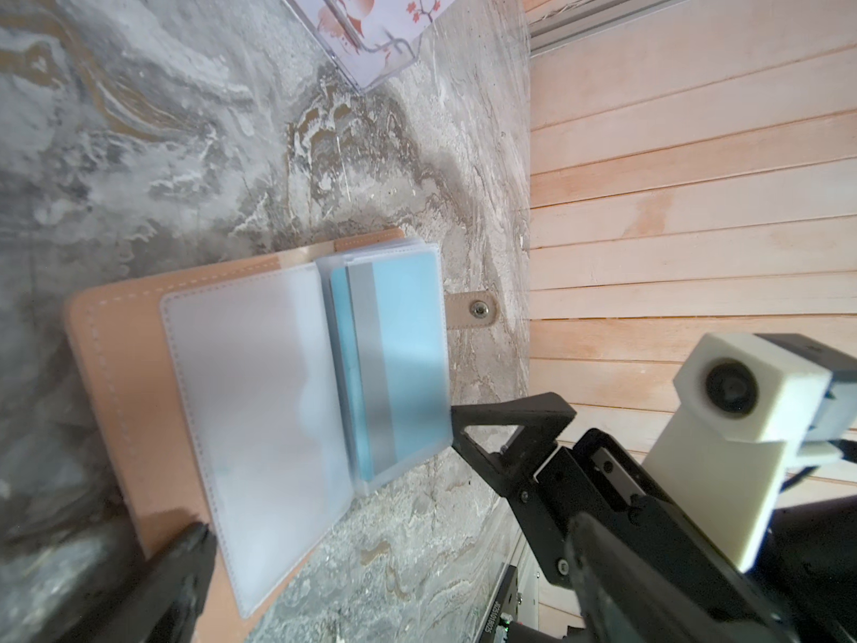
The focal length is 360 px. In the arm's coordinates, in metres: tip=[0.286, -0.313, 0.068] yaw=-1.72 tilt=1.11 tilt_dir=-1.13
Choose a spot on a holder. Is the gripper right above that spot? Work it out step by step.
Holder: pixel (117, 390)
Spot straight below the gripper: (275, 507)
Gap right in the picture ≈ -0.045 m
Gap up in the picture ≈ 0.039 m
Picture right, in the arm's axes = (cos(yaw), sin(yaw)) = (cos(-1.72), sin(-1.72)) = (-0.149, -0.989)
Picture up, in the arm's axes = (-sin(yaw), cos(yaw)) = (0.989, -0.149)
Move = gap right · picture right + gap up · picture up = -0.045 · (-0.149, -0.989) + 0.039 · (0.989, -0.149) = (0.045, 0.039) m
New position = tip + move = (0.286, -0.313) + (0.045, 0.039) = (0.331, -0.274) m
Distance to move = √(0.045² + 0.039²) = 0.060 m
Lined up (within 0.02 m)? 0.060 ≥ 0.02, so no
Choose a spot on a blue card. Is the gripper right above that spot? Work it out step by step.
Blue card: pixel (407, 356)
Spot straight below the gripper: (275, 507)
Gap right in the picture ≈ 0.062 m
Gap up in the picture ≈ 0.044 m
Picture right, in the arm's axes = (cos(yaw), sin(yaw)) = (cos(-1.72), sin(-1.72)) = (-0.149, -0.989)
Picture up, in the arm's axes = (-sin(yaw), cos(yaw)) = (0.989, -0.149)
Move = gap right · picture right + gap up · picture up = 0.062 · (-0.149, -0.989) + 0.044 · (0.989, -0.149) = (0.034, -0.068) m
New position = tip + move = (0.286, -0.313) + (0.034, -0.068) = (0.320, -0.381) m
Distance to move = √(0.034² + (-0.068)²) = 0.076 m
Lined up (within 0.02 m)? 0.076 ≥ 0.02, so no
